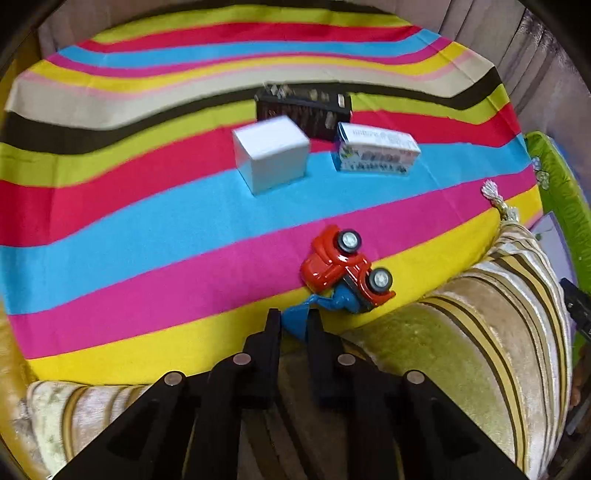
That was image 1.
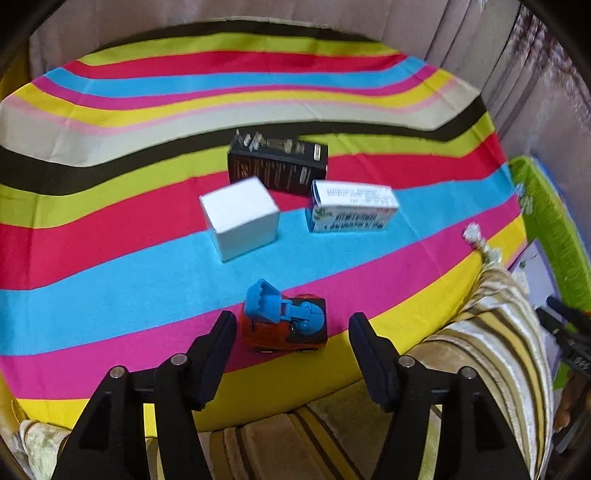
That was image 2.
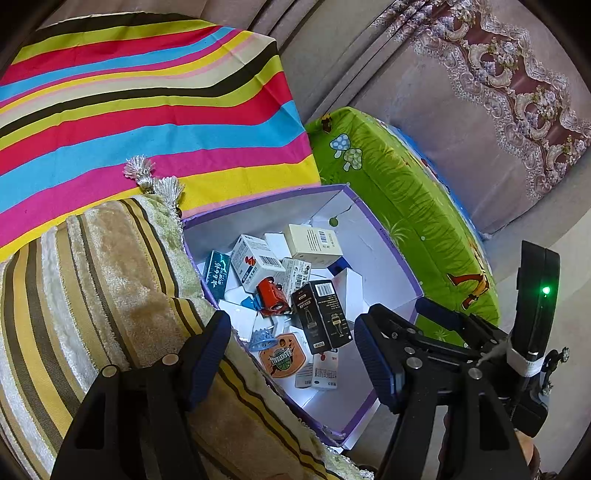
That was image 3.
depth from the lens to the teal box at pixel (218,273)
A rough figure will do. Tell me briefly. Roughly 26 cm from the viewpoint.
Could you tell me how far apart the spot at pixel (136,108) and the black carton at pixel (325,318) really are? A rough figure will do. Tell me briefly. Around 39 cm, point to point.
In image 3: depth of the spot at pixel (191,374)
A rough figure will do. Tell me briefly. About 6 cm.
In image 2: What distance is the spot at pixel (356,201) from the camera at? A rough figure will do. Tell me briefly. It's roughly 17 cm from the lens.
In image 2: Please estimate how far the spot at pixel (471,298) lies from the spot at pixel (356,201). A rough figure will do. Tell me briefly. I get 14 cm.
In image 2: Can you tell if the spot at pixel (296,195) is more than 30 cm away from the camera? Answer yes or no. No.
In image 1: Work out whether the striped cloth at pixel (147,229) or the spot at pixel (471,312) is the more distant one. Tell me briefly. That's the striped cloth at pixel (147,229).
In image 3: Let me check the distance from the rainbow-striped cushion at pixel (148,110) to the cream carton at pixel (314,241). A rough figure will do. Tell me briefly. Roughly 33 cm.
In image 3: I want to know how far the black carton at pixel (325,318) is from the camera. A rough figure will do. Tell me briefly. About 25 cm from the camera.
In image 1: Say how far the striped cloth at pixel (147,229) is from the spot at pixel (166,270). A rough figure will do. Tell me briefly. 4 cm
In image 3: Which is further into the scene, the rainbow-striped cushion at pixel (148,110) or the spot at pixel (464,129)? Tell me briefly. I think the spot at pixel (464,129).
